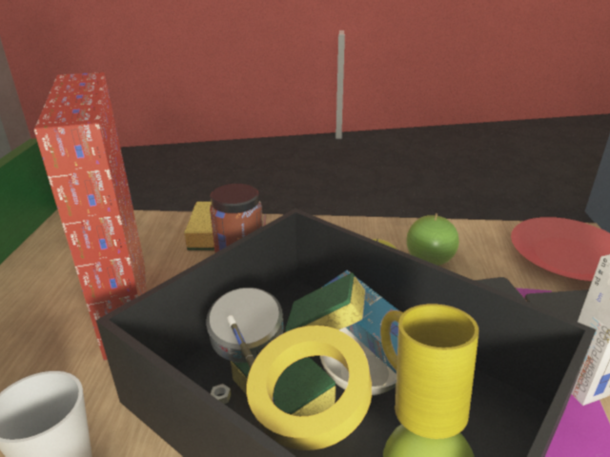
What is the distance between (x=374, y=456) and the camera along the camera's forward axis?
49.7cm

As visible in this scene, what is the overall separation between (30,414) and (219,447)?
19.4 cm

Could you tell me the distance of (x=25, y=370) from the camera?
2.017ft

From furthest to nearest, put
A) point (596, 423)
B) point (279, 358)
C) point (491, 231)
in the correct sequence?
point (491, 231) → point (596, 423) → point (279, 358)

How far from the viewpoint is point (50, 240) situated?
34.08 inches

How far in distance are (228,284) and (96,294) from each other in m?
0.149

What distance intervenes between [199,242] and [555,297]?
0.554 meters

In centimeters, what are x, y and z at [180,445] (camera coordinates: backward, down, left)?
(-49.7, 21.3, 12.2)

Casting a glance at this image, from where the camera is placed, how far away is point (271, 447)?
378mm

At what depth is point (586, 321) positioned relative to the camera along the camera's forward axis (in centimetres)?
52.0

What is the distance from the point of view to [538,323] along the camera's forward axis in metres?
0.512

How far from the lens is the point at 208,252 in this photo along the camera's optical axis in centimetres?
82.8

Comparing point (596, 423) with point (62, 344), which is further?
point (62, 344)

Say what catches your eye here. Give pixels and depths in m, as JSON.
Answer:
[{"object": "can", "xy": [250, 320], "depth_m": 0.560}, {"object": "mug", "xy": [432, 369], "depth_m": 0.390}]

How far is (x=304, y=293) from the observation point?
0.724m

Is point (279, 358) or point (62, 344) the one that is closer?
point (279, 358)

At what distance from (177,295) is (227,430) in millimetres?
199

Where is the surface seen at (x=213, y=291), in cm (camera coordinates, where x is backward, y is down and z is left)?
(-61.4, 7.7, 11.1)
